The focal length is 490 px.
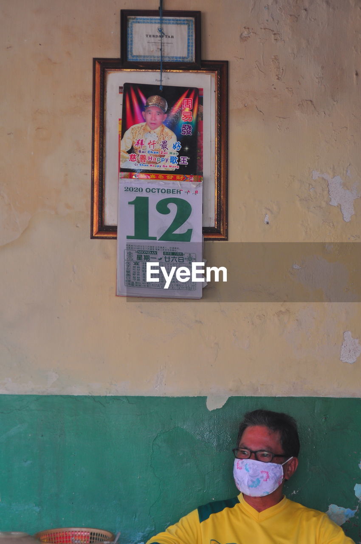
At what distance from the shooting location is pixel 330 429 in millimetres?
2203

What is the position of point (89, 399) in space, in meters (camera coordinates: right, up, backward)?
(-0.41, -0.57, -2.19)

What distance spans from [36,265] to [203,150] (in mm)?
939

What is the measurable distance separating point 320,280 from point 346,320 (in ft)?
0.72

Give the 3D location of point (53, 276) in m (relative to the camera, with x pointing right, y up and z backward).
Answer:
(-0.59, -0.02, -2.26)

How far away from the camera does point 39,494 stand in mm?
2141

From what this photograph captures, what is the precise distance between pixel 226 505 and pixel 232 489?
0.15 metres

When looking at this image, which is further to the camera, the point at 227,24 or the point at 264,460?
the point at 227,24

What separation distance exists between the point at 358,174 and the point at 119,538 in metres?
1.96

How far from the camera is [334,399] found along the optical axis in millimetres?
2221

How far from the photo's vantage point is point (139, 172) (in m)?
2.25

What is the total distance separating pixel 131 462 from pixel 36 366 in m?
0.60

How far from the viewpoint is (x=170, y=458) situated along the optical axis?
85.7 inches

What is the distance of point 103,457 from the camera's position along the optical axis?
216 centimetres

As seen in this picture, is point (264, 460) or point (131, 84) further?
point (131, 84)

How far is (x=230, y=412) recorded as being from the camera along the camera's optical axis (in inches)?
86.6

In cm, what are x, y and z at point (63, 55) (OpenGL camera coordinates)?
(-55, 102, -230)

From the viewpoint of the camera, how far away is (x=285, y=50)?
2.33 metres

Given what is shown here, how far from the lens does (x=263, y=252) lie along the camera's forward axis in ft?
7.50

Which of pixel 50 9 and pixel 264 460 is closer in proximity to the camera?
pixel 264 460

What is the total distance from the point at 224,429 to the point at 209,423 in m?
0.07
